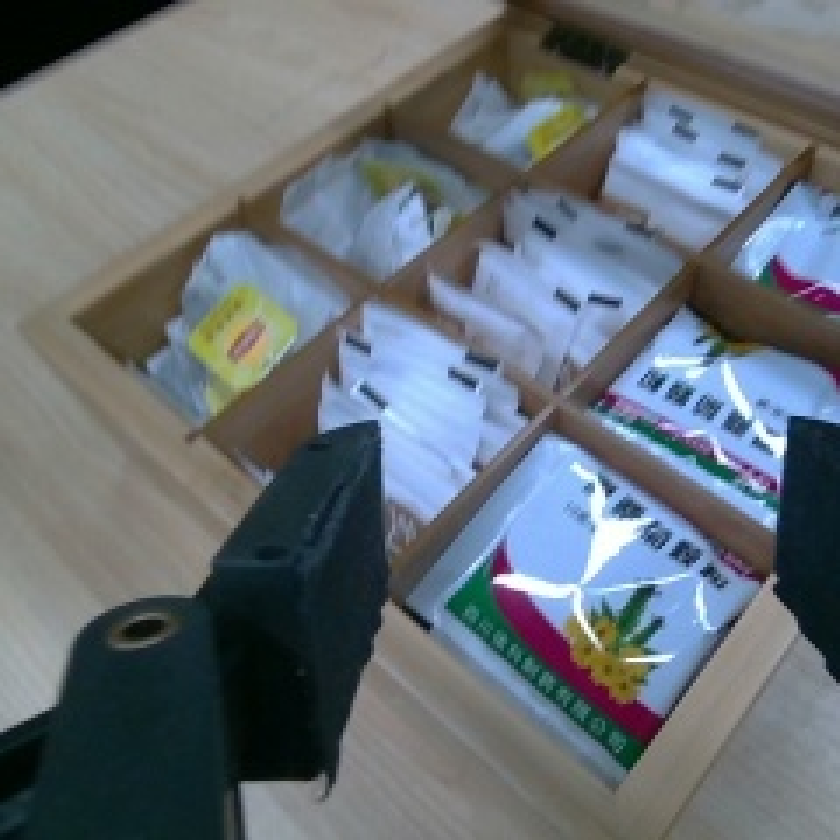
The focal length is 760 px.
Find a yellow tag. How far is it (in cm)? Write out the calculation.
Location: (243, 341)
Endpoints: (211, 371), (276, 306)
Apparent size = sqrt((276 - 211)^2 + (371 - 306)^2) = 92 px
True size: about 2.8 cm
Distance = focal length * true size / apparent size = 760 * 2.8 / 92 = 23.1 cm
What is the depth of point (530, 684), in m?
0.175
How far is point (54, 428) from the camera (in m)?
0.300
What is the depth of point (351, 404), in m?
0.210
